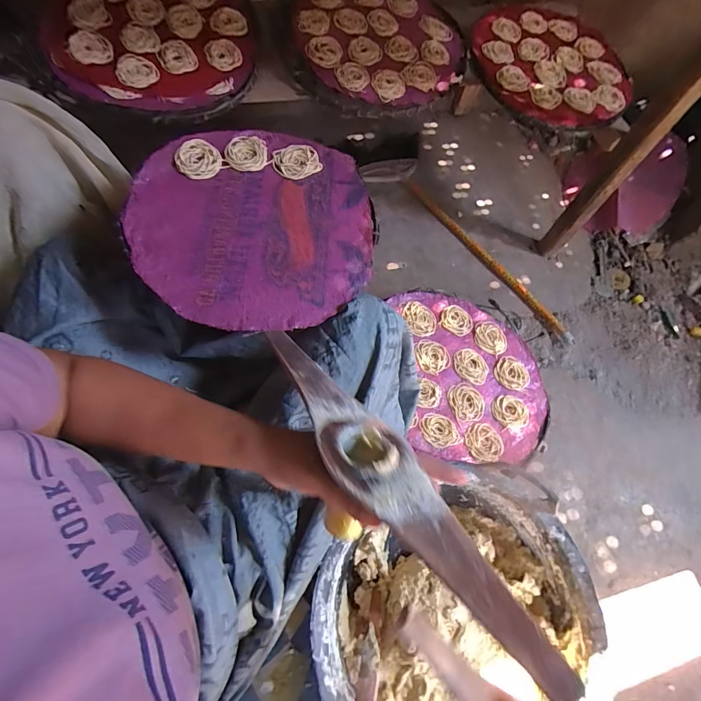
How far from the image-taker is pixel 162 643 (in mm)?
241

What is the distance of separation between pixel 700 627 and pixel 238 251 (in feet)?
3.468

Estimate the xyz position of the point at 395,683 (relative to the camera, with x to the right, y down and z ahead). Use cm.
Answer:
(6.6, 48.1, 54.3)

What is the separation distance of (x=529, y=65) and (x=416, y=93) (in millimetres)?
286

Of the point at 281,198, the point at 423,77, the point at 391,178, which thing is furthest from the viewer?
the point at 391,178

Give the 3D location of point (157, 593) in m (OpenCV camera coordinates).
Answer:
(-0.134, 0.169, 0.261)

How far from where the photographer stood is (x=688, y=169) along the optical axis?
1117 millimetres

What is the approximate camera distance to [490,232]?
110.4cm

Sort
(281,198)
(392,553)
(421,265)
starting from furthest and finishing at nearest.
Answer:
(421,265), (392,553), (281,198)

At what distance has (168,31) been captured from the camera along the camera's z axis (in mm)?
700

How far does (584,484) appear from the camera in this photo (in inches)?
31.65

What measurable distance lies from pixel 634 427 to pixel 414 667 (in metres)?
0.725

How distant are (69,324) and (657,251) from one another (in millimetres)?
1442

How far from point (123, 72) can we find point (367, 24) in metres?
0.491

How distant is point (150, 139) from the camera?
675 millimetres

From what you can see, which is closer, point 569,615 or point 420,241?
point 569,615

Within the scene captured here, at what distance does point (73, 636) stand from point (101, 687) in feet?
0.102

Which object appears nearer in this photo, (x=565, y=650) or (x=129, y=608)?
(x=129, y=608)

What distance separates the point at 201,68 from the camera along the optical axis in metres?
0.686

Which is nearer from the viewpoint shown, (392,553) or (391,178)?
(392,553)

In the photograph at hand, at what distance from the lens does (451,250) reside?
3.407ft

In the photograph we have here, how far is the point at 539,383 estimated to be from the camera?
764mm

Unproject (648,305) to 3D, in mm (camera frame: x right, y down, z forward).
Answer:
(837, -126, 1053)
